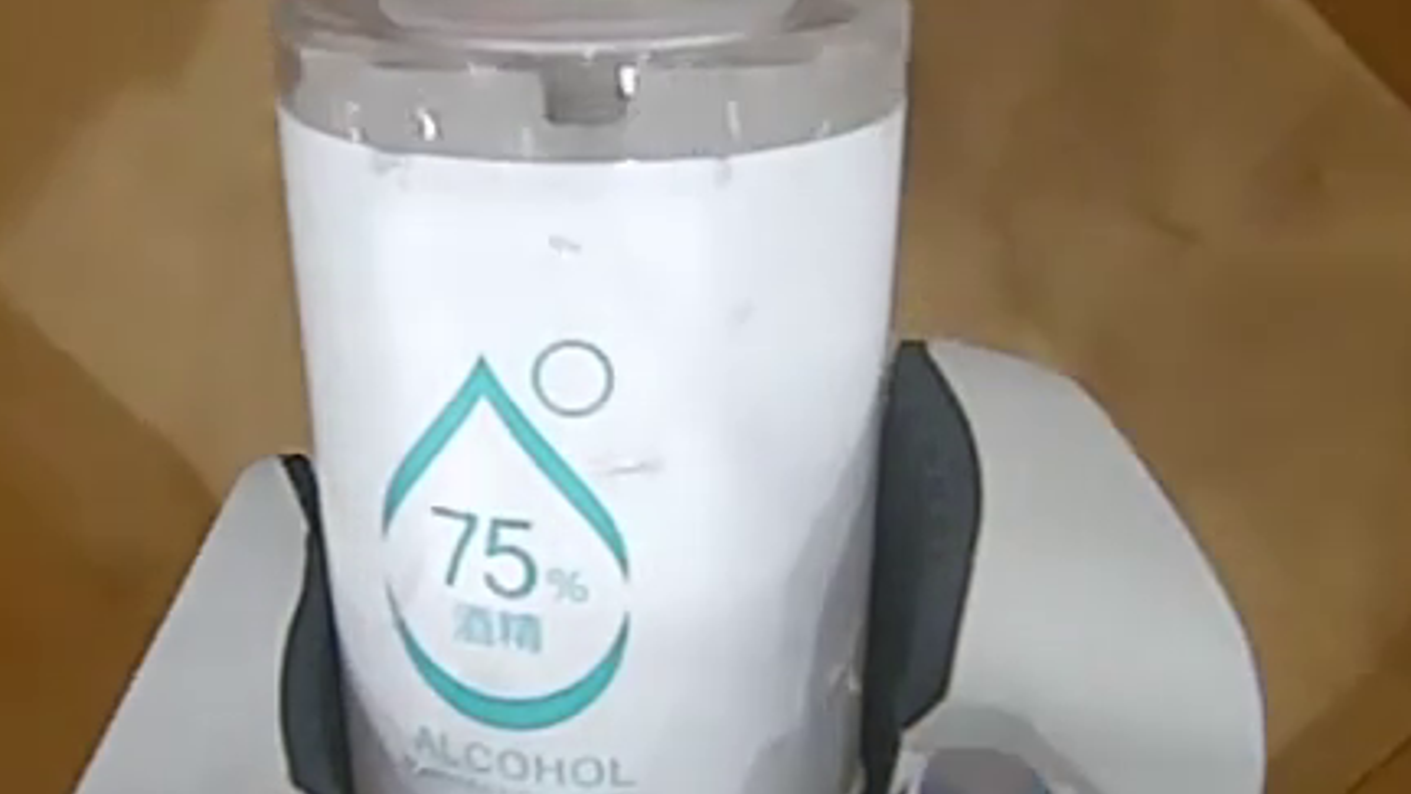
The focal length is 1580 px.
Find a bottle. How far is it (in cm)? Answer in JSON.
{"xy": [596, 145], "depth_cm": 8.5}
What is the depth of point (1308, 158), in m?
0.258
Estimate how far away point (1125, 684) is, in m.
0.093
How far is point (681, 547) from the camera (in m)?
0.096
